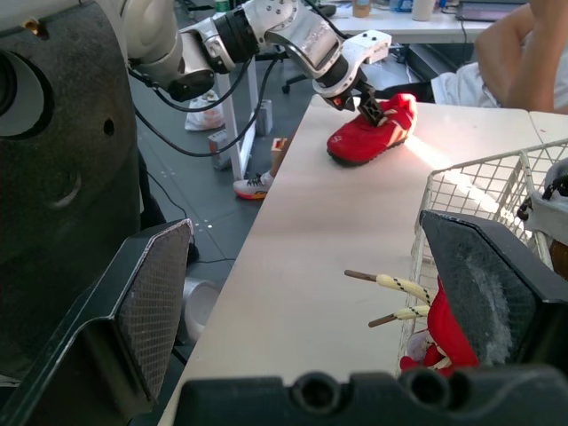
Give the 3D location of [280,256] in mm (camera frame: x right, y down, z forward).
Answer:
(-1, 49, 387)

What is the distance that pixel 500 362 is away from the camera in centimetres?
6.6

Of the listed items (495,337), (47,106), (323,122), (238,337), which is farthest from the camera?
(323,122)

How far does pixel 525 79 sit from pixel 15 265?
0.95m

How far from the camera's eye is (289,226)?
16.58 inches

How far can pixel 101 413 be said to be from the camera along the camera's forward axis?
6.2 centimetres

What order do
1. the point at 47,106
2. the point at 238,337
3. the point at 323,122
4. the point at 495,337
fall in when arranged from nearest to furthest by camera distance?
the point at 495,337, the point at 47,106, the point at 238,337, the point at 323,122

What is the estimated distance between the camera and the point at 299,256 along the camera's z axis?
384mm

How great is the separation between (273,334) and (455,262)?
0.26 metres

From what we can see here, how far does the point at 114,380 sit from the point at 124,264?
0.072 feet

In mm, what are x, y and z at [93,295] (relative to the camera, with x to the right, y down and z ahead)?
(-35, 16, 64)

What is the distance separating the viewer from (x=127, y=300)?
2.50 inches

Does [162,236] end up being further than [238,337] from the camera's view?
No

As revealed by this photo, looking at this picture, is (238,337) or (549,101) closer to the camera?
(238,337)

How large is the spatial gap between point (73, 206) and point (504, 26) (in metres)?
1.15

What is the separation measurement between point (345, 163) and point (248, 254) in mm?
213

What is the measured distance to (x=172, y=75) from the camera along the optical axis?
39.0 cm

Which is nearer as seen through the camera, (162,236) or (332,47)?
(162,236)

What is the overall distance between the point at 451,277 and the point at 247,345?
10.17 inches

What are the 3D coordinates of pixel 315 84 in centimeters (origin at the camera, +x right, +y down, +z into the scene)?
(4.7, -17.4, 47.0)

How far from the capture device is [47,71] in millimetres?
187

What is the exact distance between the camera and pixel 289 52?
40.8cm

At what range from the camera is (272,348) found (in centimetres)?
30.7
